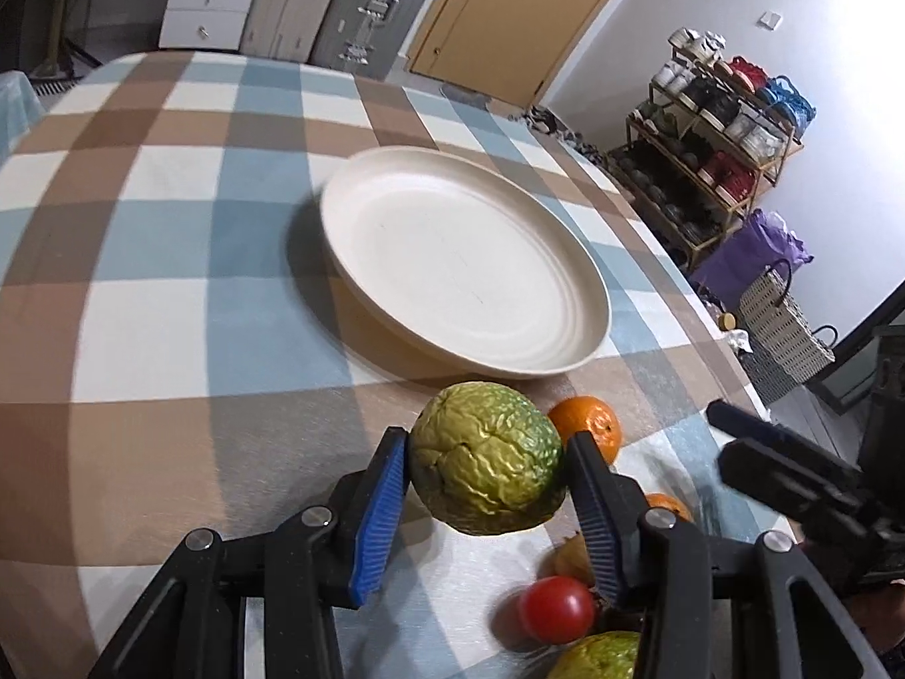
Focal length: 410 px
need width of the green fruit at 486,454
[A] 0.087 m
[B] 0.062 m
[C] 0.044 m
C
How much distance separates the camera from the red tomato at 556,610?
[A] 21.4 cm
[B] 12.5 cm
B
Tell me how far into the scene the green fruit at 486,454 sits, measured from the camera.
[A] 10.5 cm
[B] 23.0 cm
A
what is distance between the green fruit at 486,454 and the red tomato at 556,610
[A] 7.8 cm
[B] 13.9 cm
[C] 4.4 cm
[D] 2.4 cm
A
